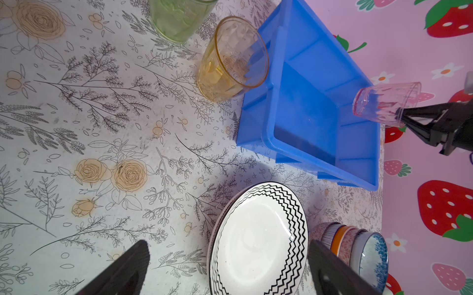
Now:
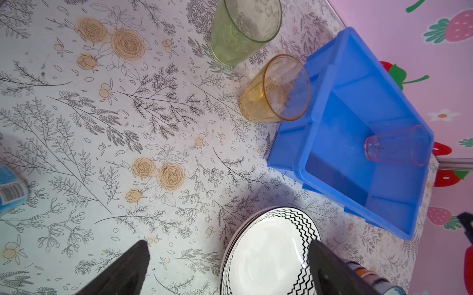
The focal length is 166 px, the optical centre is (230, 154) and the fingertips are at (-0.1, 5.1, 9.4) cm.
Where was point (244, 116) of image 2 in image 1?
[206, 96]
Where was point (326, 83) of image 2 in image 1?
[280, 46]
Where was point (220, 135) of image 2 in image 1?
[181, 120]
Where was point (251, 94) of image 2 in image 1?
[206, 65]
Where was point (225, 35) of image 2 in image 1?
[163, 3]
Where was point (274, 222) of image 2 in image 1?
[255, 201]
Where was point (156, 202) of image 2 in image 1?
[116, 209]
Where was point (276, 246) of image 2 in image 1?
[262, 226]
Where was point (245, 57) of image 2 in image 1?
[193, 28]
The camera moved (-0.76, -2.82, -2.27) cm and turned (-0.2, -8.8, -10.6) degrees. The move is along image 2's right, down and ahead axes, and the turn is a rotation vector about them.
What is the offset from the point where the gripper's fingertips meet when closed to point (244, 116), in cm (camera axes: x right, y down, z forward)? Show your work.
Same point in image 1: (206, 96)
Lens distortion: small
Without the rotation = (206, 96) rotated by (0.2, 8.8, 10.6) degrees = (243, 95)
Disparity in y = 95 - 116 = -21 px
Pixels from centre = 95 - 154 = -59 px
Depth = (focal length * move down - pixels from centre * move ahead) / disparity = (166 * (-2.82) - (-59) * (-2.27)) / (-21) = (-468.12 - 133.93) / (-21) = -602.05 / (-21) = 28.7 cm
Right of the camera ≈ 2.6 cm
Down from the camera ≈ -6.1 cm
Offset = (right, down, depth) - fingertips = (2.6, -6.1, 28.7) - (-0.1, 5.1, 9.4) = (2.7, -11.2, 19.3) cm
Between the fingers? no
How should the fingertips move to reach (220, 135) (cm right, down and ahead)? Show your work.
Same point in image 1: (181, 120)
Lens distortion: small
Without the rotation = (181, 120) rotated by (0.2, 8.8, 10.6) degrees = (214, 115)
Disparity in y = 115 - 135 = -20 px
Pixels from centre = 115 - 154 = -39 px
Depth = (focal length * move down - pixels from centre * move ahead) / disparity = (166 * (-2.82) - (-39) * (-2.27)) / (-20) = (-468.12 - 88.53) / (-20) = -556.65 / (-20) = 27.8 cm
Right of the camera ≈ -1.7 cm
Down from the camera ≈ -3.0 cm
Offset = (right, down, depth) - fingertips = (-1.7, -3.0, 27.8) - (-0.1, 5.1, 9.4) = (-1.6, -8.1, 18.4) cm
Between the fingers? no
